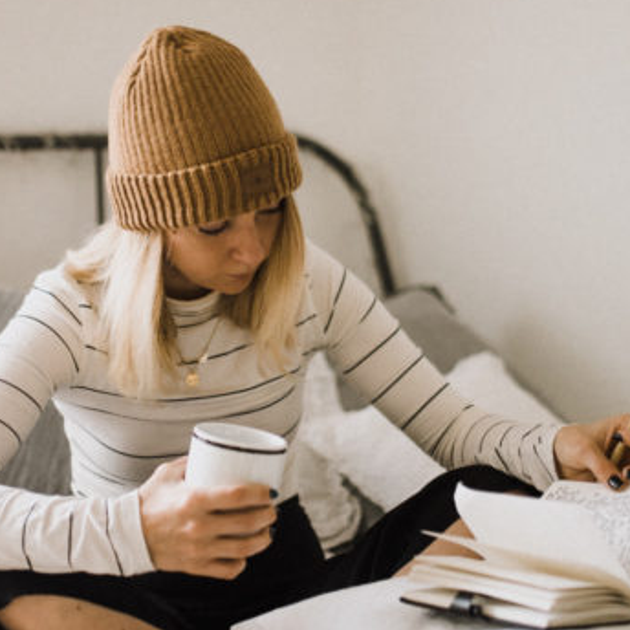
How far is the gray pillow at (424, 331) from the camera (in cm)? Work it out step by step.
Opposite edges: (342, 406), (466, 324)
Real size ≈ 29.4 cm
Size in pixels = √((466 - 342)² + (406 - 324)²) = 149 px
Focal length ≈ 950 px
Depth = focal length × real size / size in pixels = 950 × 29.4 / 149 = 187.4 cm
